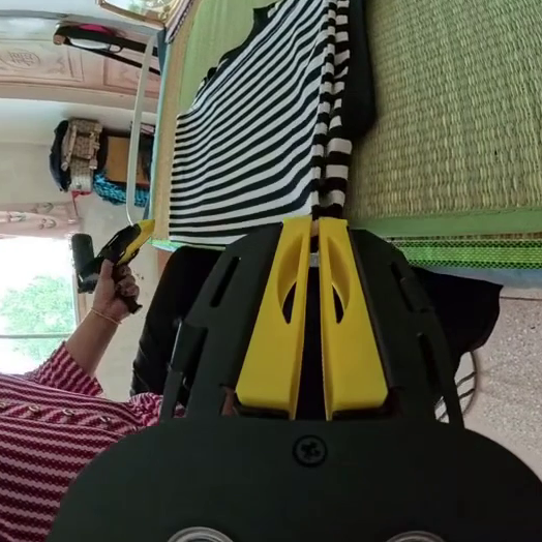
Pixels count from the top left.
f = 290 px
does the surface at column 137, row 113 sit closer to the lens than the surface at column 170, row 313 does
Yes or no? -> No.
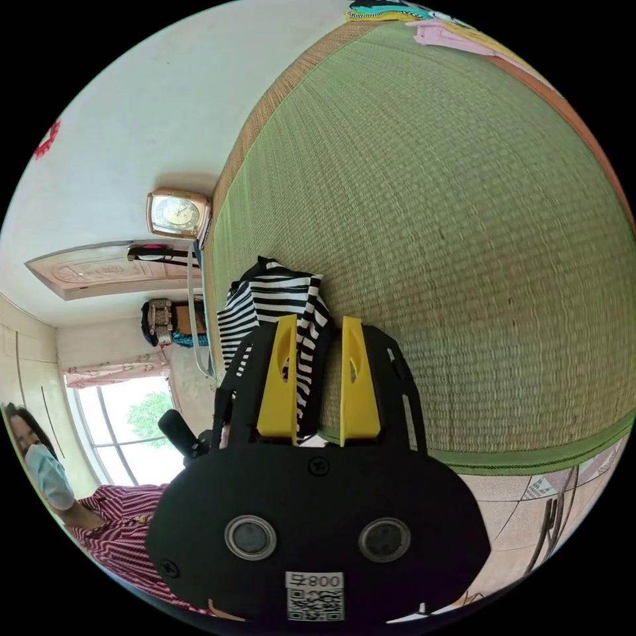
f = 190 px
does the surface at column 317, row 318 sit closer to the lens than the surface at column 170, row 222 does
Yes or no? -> Yes.
